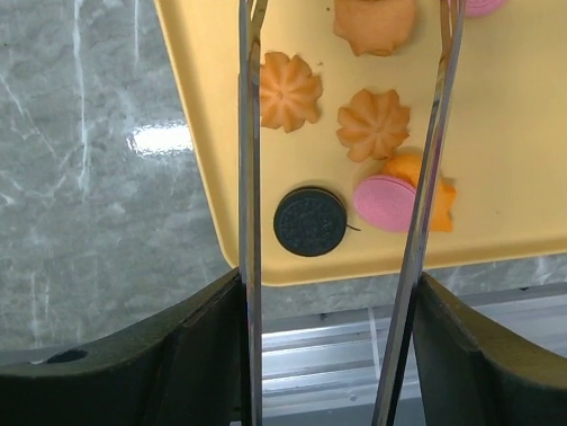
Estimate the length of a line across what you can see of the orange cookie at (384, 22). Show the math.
Real size ≈ 3.9 cm
Opposite edges: (334, 22), (413, 22)
Apparent size = 413 - 334 = 79 px
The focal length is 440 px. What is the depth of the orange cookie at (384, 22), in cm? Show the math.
Depth = focal length * real size / apparent size = 440 * 3.9 / 79 = 21.7 cm
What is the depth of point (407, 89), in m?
0.250
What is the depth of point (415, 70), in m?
0.245
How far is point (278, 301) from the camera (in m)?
0.318
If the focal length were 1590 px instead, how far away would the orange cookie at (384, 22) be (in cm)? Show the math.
Depth = focal length * real size / apparent size = 1590 * 3.9 / 79 = 78.5 cm
